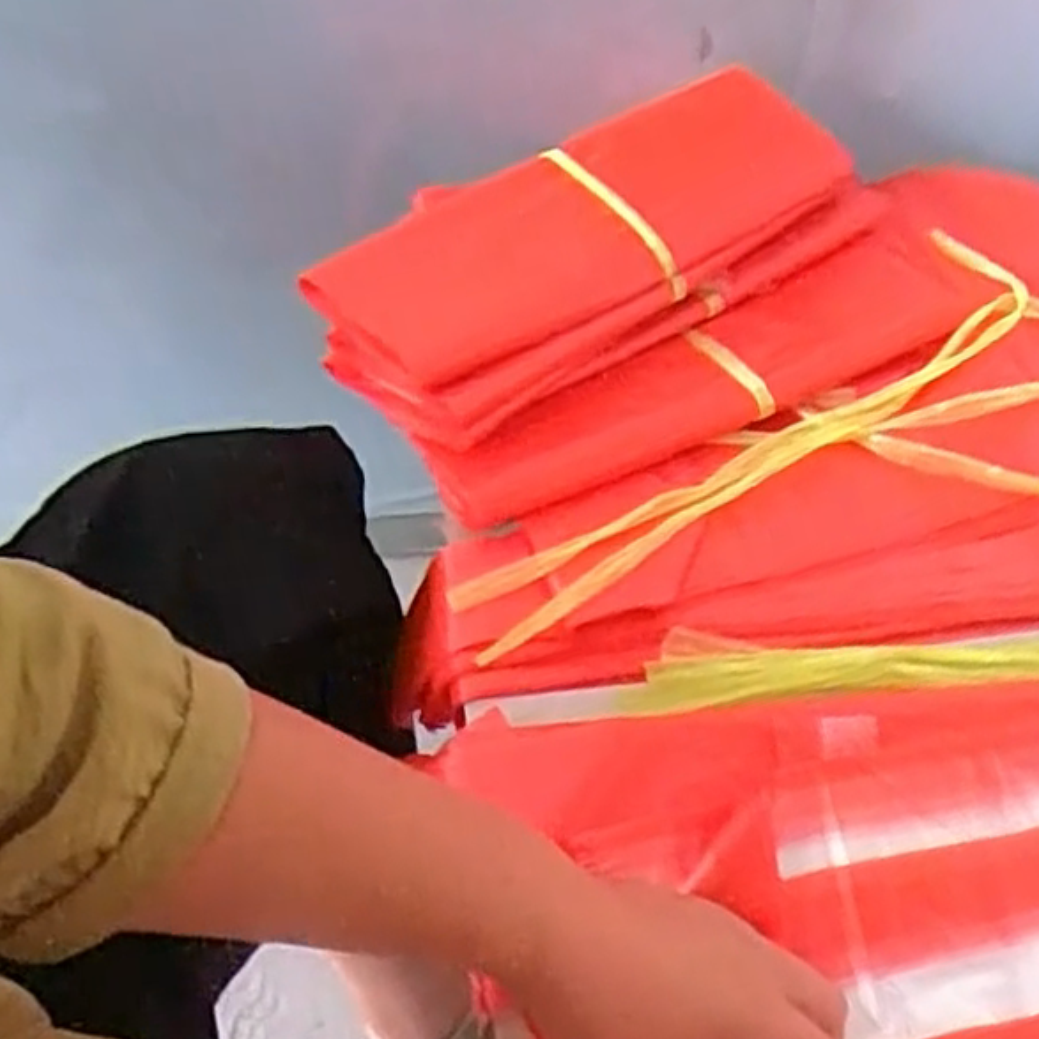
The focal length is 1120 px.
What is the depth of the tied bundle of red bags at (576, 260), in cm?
68.3
